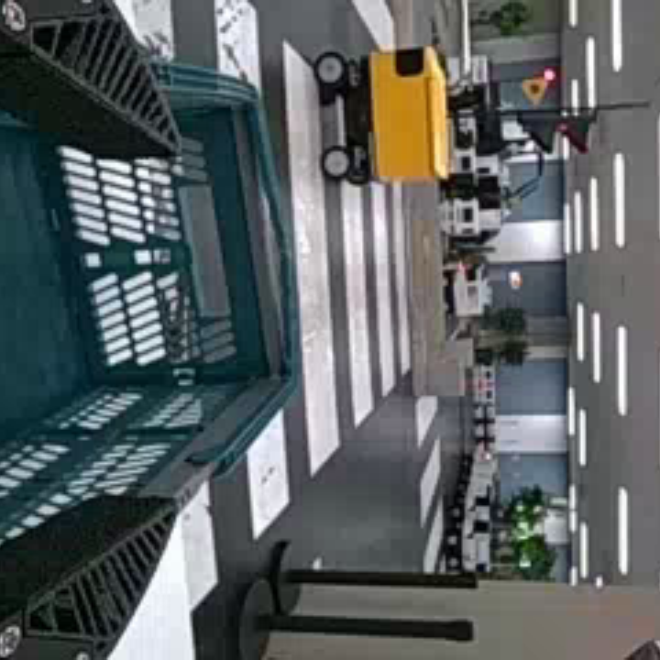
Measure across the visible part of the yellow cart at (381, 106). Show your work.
Actual span ≈ 69.4 cm
Endpoints: (379, 53), (386, 179)
Span in the image = √((386 − 379)² + (179 − 53)²) = 126 px
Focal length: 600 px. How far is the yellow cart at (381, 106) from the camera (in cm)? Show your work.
Distance = focal length × actual span / span in the image = 600 × 69.4 / 126 = 330.5 cm
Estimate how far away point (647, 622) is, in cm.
255.1
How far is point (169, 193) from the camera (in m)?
0.392
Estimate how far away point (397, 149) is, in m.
3.494
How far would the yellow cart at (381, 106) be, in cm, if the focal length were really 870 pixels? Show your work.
Distance = focal length × actual span / span in the image = 870 × 69.4 / 126 = 479.2 cm
